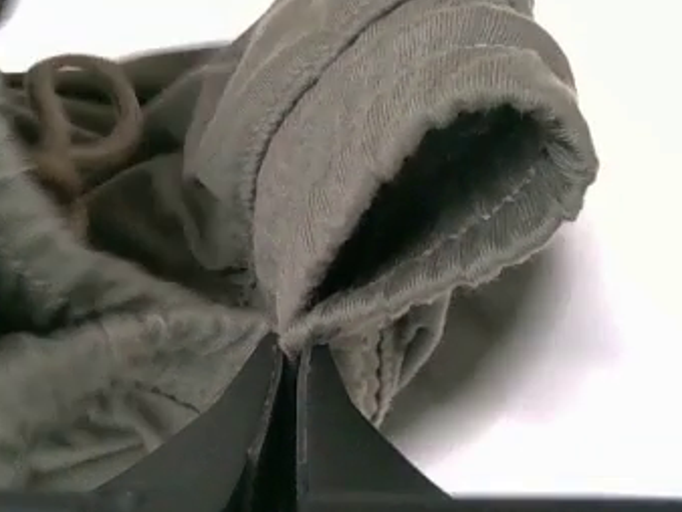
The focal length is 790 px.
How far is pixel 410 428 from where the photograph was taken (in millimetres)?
411

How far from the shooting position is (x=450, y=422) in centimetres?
41.3

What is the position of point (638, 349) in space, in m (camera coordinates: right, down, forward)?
(0.145, 0.046, 0.385)

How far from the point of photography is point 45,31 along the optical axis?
23.63 inches

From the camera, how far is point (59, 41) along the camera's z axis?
59.2cm

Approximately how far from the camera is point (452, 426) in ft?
1.356

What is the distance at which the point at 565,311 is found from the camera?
40.2 cm

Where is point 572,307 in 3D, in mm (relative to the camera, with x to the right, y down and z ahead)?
(117, 26, 401)

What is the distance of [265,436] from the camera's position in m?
0.098

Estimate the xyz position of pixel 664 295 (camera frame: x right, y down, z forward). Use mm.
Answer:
(156, 19, 382)

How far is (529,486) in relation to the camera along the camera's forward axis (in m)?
0.403

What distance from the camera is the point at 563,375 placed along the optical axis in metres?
0.401

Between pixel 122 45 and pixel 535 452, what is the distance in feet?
1.276
